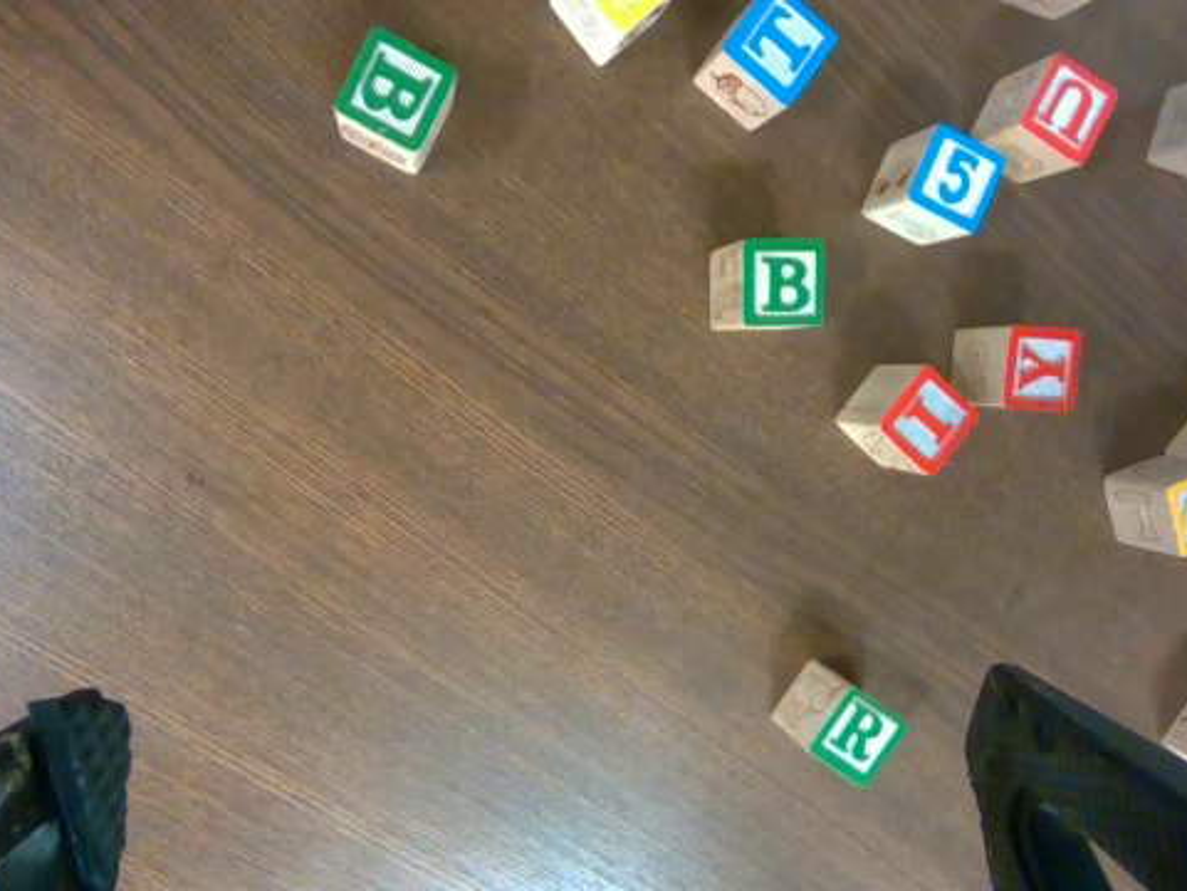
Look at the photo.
(1) Which side should I shove the green-edged block at x=861, y=733 from, right or left, so it slides out of the frame across the more distant side edge?
Options: left | right
Solution: right
(2) If every pixel's x is replaced by image width minus x, does the red-lettered cube at x=1049, y=107 then sit to the left or right of the green-edged block at x=861, y=733?
Options: left | right
Solution: left
(3) Hit the blue-printed cube at x=938, y=176 sideways toward the farthest side edge of the frame. Which way is that, left or right?
Options: left | right
Solution: left
(4) Which vertical edge of the frame is the closest one to the red-lettered cube at x=1049, y=107, right or left?
Options: right | left
Solution: right
(5) With 12 o'clock as straight ahead, which is closer to the direction of the blue-printed cube at x=938, y=176 for a viewer at the camera looking where it looks: 3 o'clock or 9 o'clock?
Options: 3 o'clock | 9 o'clock
Solution: 3 o'clock
